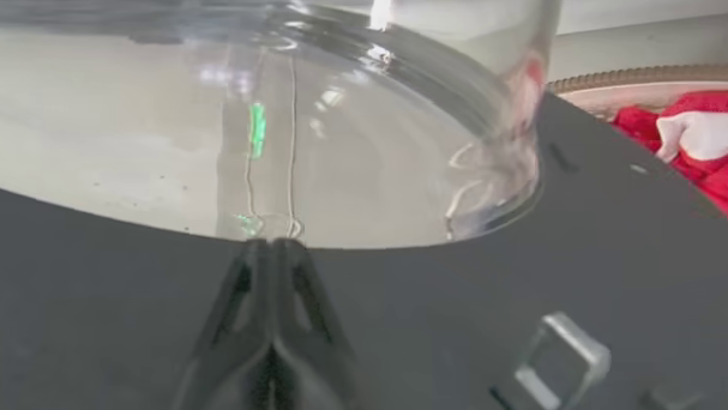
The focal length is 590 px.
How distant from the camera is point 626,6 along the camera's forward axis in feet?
1.448

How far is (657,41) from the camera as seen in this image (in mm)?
518

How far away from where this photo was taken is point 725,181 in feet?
1.557

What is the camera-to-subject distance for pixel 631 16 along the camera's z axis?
468mm

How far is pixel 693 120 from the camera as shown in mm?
468
